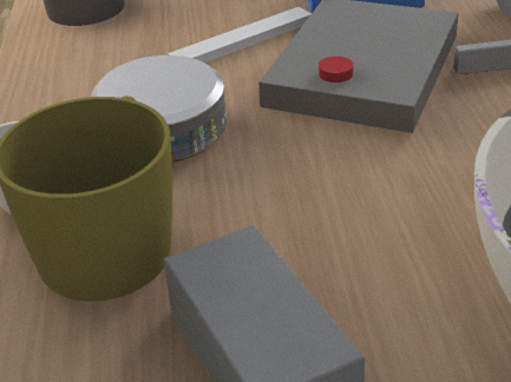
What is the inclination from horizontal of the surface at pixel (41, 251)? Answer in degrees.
About 83 deg
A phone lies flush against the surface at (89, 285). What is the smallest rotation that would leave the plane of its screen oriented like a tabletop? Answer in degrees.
About 82 deg
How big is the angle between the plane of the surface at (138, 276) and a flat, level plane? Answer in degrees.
About 82 deg
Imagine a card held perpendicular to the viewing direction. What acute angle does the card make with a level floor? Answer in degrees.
About 52 deg
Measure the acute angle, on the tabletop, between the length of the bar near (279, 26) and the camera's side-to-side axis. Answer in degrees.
About 34 deg
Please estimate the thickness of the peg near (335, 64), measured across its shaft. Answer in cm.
About 2 cm
